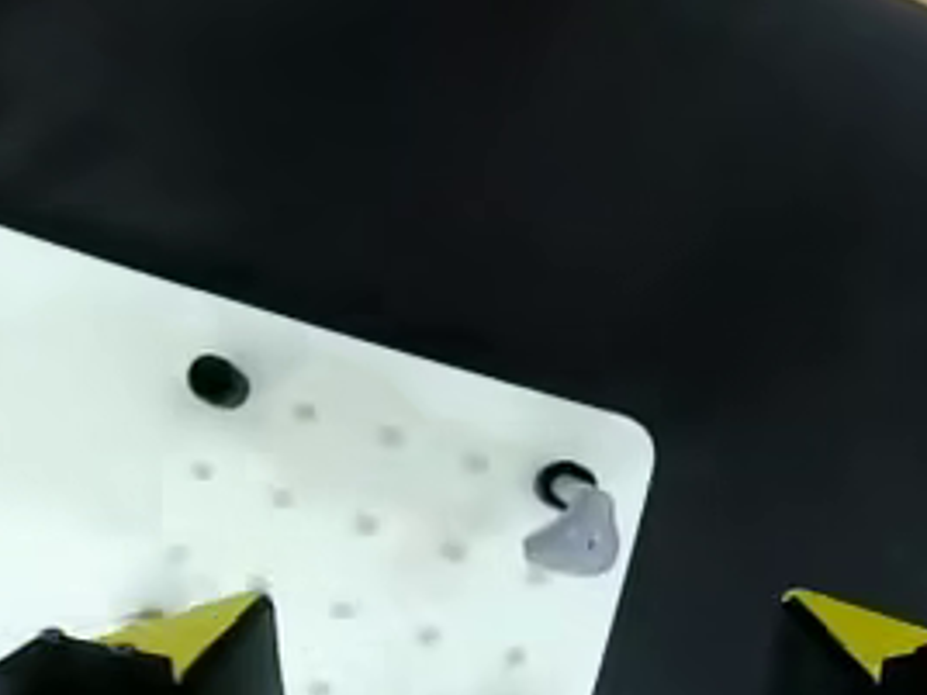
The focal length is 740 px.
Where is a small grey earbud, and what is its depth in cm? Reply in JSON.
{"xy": [575, 537], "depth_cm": 13.0}
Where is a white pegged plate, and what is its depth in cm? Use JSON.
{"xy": [22, 440], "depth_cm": 14.3}
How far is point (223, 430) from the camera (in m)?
0.15
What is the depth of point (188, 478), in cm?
15.0
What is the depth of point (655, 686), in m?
0.16
